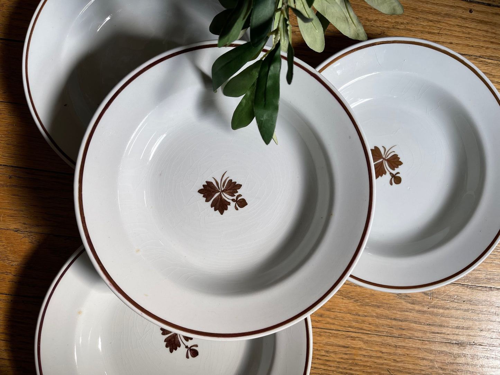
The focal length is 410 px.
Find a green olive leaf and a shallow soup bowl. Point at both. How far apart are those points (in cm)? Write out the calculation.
Green olive leaf: at (267, 93), depth: about 26.4 cm
Shallow soup bowl: at (221, 199), depth: about 35.5 cm
Offset in the image plane: about 8.0 cm
Depth offset = 35.5 - 26.4 = 9.1 cm
Distance = sqrt(offset in the image plane^2 + depth offset^2) = sqrt(8.0^2 + 9.1^2) = 12.1 cm
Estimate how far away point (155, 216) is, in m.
0.352
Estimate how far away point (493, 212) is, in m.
0.395
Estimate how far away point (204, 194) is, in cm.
35.7
